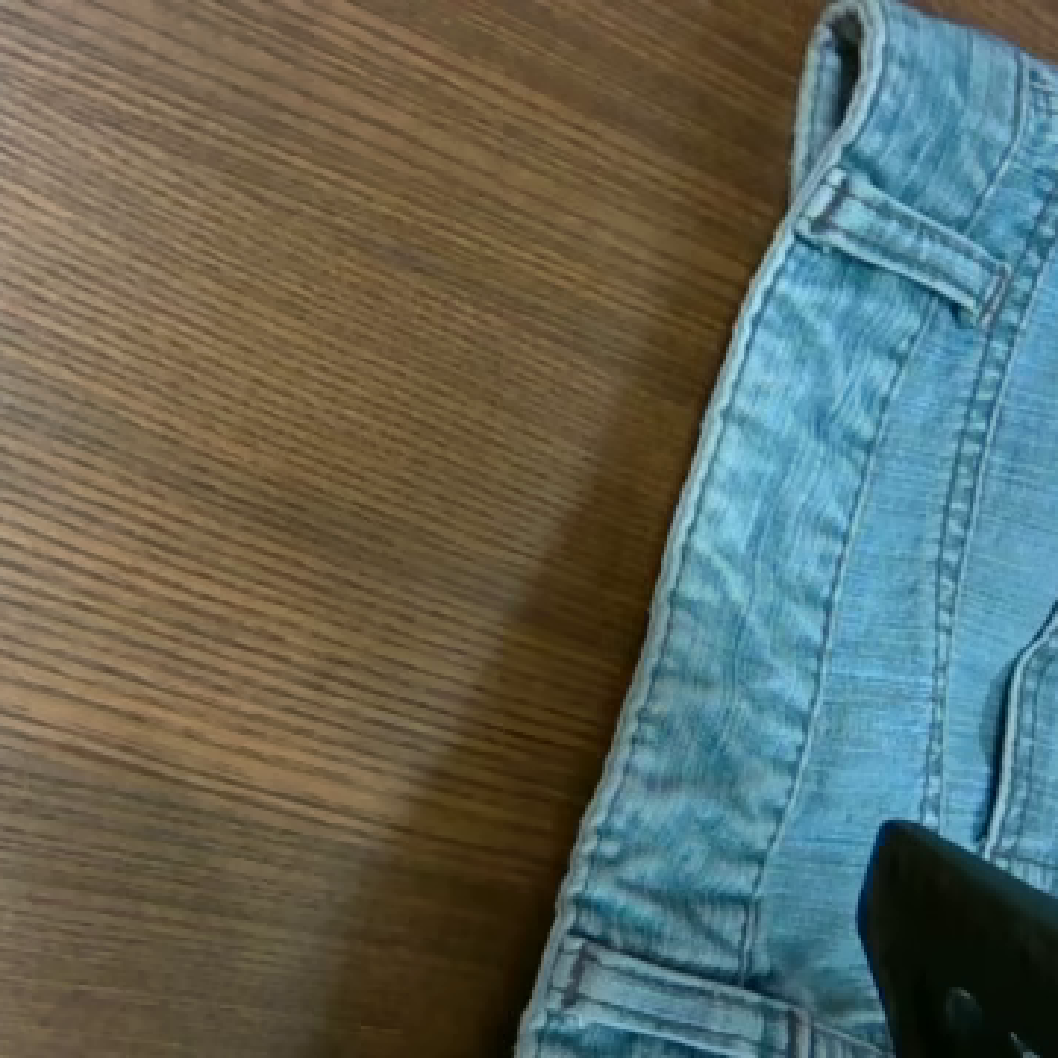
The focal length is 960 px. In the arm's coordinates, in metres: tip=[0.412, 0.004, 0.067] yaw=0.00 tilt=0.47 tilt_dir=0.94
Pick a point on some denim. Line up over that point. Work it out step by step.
Denim: pixel (1000, 642)
Where the gripper would land: (277, 681)
Offset right in the image ~ 0.162 m
Offset up in the image ~ 0.001 m
Image right, in the arm's axes = (cos(yaw), sin(yaw)) = (cos(0.00), sin(0.00)) = (1.000, 0.000)
Image up, in the arm's axes = (-sin(yaw), cos(yaw)) = (0.000, 1.000)
Move = offset right * image right + offset up * image up = 0.162 * (1.000, 0.000) + 0.001 * (0.000, 1.000) = (0.162, 0.001) m
New position = tip + move = (0.412, 0.004) + (0.162, 0.001) = (0.574, 0.005) m
Distance to move = sqrt(0.162**2 + 0.001**2) = 0.162 m
Already lined up (within 0.02 m)? 0.162 >= 0.02, so no
